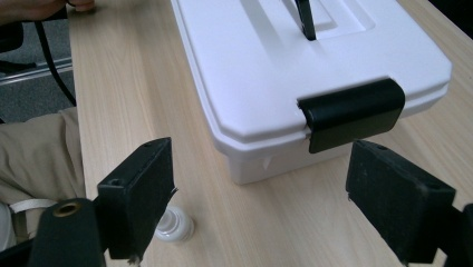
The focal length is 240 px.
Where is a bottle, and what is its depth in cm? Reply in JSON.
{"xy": [174, 228], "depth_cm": 19.6}
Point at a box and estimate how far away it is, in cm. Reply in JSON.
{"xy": [299, 96], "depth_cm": 15.2}
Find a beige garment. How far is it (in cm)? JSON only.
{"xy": [41, 171], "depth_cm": 35.5}
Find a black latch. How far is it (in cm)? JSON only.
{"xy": [355, 114], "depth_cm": 15.1}
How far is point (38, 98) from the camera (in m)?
1.07
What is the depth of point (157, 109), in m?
0.32
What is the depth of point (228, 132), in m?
0.15
